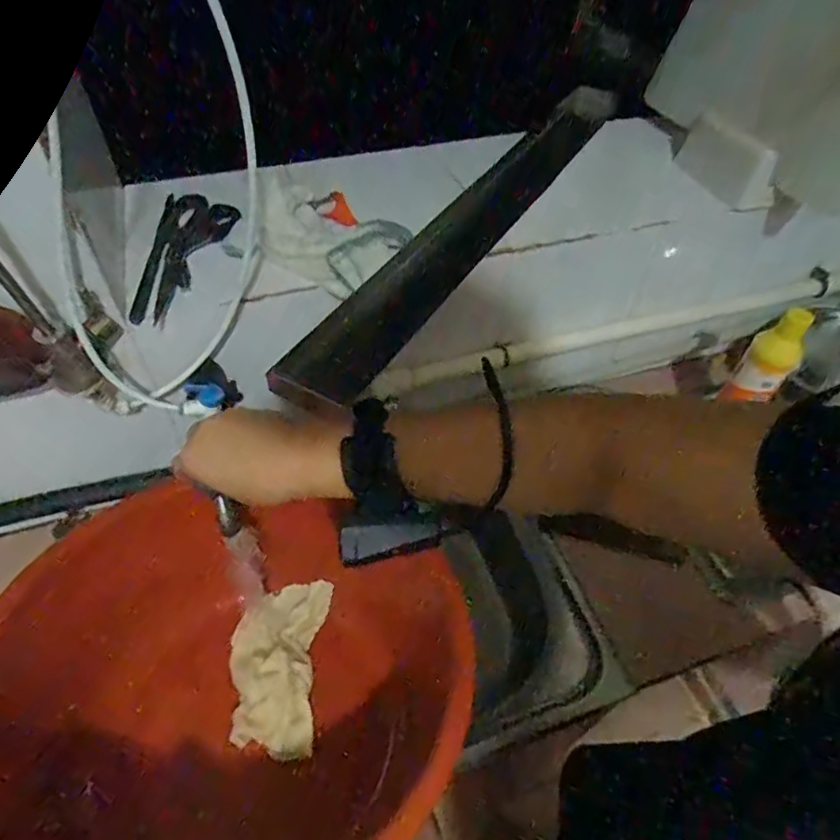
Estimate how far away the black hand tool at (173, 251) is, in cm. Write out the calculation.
Edges: (198, 193), (155, 326)
Physical size across the line of sight ≈ 14.5 cm
Size in the image = sqrt((198 - 155)^2 + (326 - 193)^2) = 140 px
Focal length ≈ 570 px
Depth = focal length * physical size / size in the image = 570 * 14.5 / 140 = 59.0 cm
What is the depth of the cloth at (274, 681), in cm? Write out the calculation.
Edges: (297, 583), (274, 759)
Physical size across the line of sight ≈ 18.0 cm
Size in the image = sqrt((297 - 274)^2 + (759 - 583)^2) = 177 px
Depth = focal length * physical size / size in the image = 570 * 18.0 / 177 = 58.0 cm
